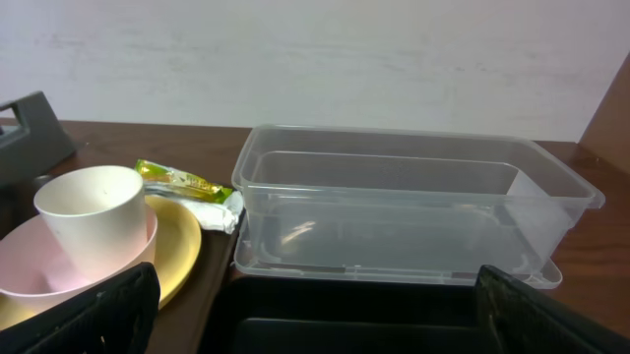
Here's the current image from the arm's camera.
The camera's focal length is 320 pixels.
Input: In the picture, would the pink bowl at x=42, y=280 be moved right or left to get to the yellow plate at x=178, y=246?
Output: Right.
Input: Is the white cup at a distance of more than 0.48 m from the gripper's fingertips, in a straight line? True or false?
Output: False.
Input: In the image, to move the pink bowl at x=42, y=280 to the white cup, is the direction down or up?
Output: Up.
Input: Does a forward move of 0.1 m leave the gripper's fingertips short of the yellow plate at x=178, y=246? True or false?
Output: True.
